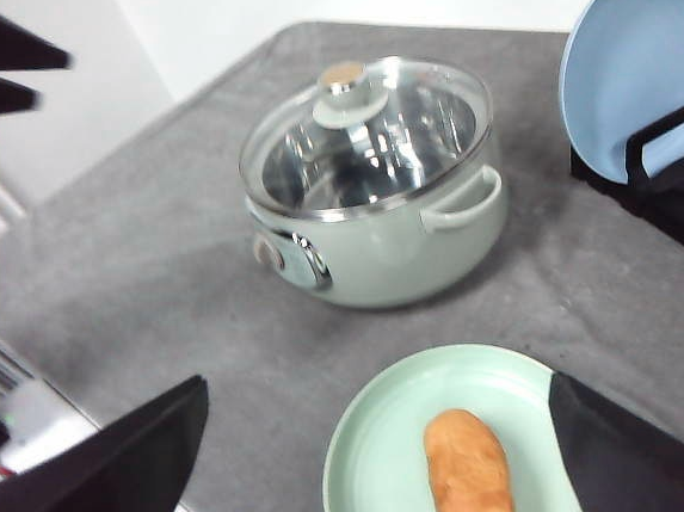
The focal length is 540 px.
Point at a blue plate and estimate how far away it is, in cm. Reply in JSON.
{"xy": [653, 43], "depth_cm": 50.8}
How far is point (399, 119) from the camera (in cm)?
56.1
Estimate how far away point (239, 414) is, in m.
0.482
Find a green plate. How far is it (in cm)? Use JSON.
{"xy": [377, 499], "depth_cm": 39.3}
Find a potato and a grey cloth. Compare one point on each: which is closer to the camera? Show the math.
Potato: pixel (466, 454), depth ~ 35.0 cm
Grey cloth: pixel (128, 288), depth ~ 64.2 cm
Depths: 35.0 < 64.2
Closer: potato
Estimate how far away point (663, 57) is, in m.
0.516
